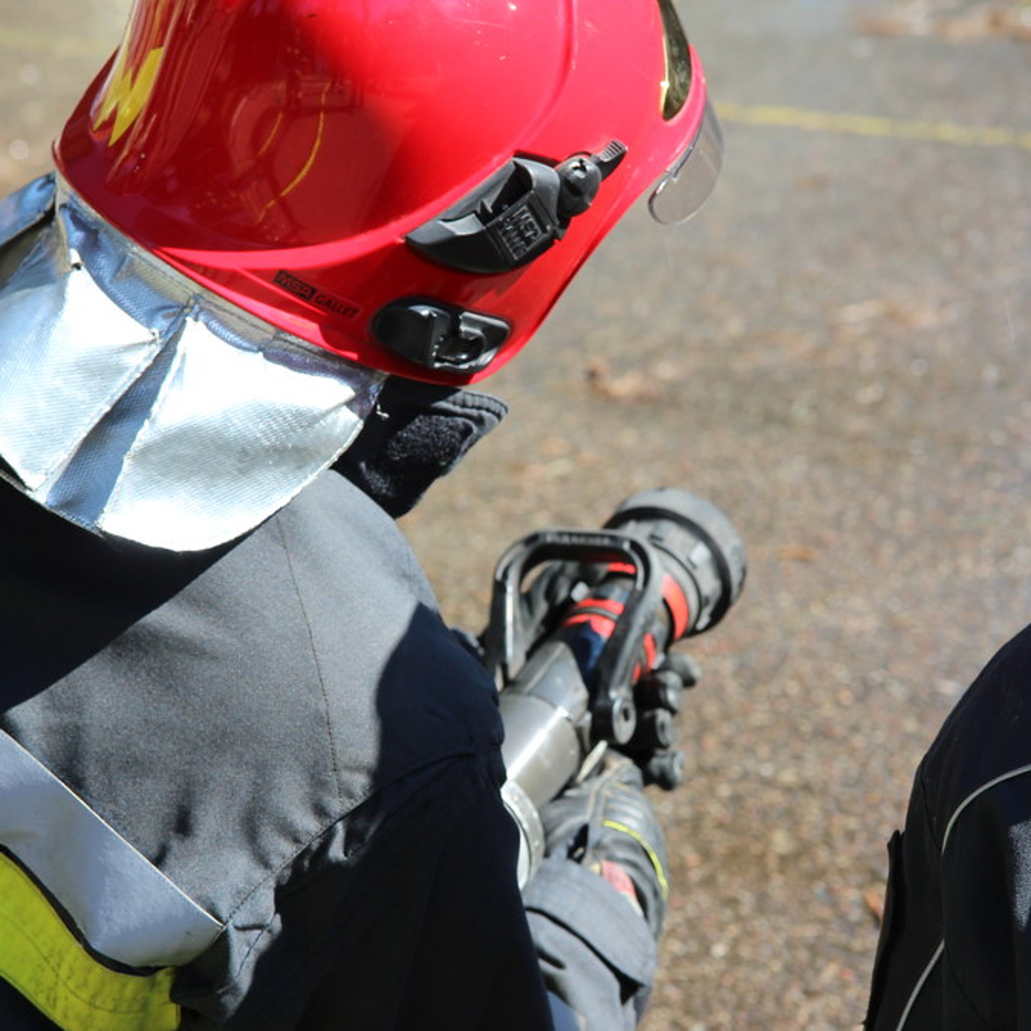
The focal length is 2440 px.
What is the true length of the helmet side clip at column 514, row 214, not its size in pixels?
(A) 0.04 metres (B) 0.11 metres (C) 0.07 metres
(B) 0.11 metres
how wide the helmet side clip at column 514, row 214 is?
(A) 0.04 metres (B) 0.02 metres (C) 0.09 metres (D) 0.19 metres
(A) 0.04 metres
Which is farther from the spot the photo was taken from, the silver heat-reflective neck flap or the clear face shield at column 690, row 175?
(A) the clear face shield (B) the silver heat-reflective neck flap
(A) the clear face shield
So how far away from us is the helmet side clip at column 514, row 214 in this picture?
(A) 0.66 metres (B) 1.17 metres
(B) 1.17 metres
